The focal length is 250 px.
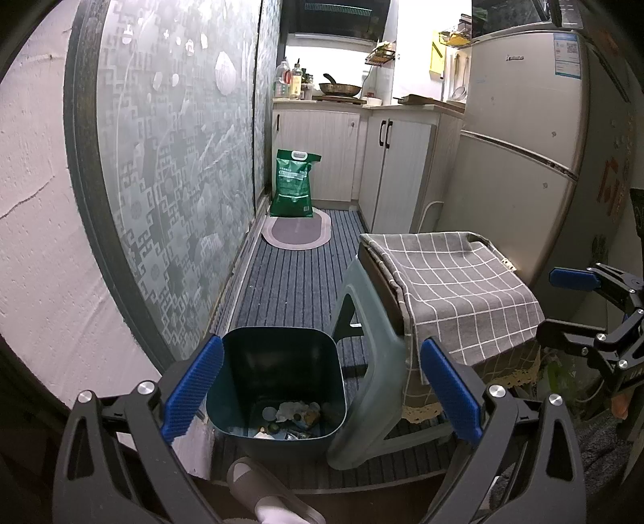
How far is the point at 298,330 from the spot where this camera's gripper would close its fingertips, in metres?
0.349

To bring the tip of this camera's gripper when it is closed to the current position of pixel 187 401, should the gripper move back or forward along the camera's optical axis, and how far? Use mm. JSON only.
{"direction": "back", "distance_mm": 59}

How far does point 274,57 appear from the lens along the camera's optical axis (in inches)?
49.99

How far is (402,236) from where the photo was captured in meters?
0.414

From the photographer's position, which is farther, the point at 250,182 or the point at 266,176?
the point at 266,176

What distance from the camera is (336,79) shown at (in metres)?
1.499

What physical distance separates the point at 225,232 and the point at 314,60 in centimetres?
163.1

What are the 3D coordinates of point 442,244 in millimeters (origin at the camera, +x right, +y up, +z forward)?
(230, 43, 419)

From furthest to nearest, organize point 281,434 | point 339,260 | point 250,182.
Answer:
point 339,260 > point 250,182 > point 281,434

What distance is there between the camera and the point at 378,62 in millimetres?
1291

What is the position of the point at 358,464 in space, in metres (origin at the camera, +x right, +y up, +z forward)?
(0.089, -0.441, 0.421)

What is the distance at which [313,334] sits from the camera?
0.469 meters

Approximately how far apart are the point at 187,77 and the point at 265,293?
79.3 centimetres

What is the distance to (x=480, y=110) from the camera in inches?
17.08

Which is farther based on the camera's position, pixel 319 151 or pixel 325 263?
pixel 319 151

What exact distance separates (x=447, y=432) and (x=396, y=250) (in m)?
0.442

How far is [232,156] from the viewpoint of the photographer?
741mm

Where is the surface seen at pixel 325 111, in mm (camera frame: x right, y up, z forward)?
(41, 939, 1281)

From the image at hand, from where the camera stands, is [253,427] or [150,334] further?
[253,427]

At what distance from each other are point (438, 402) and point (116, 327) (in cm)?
41.6

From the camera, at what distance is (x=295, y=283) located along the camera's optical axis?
1.019m

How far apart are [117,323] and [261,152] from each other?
55.07 inches

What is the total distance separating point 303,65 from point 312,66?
0.066m

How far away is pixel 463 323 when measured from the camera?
26.7 centimetres

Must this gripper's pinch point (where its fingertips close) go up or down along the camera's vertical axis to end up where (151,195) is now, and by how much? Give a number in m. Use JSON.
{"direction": "up", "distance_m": 0.154}

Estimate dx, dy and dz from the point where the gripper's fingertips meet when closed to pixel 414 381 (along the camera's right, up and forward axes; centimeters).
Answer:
(11.2, -9.9, 12.2)

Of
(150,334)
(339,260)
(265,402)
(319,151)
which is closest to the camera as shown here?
(150,334)
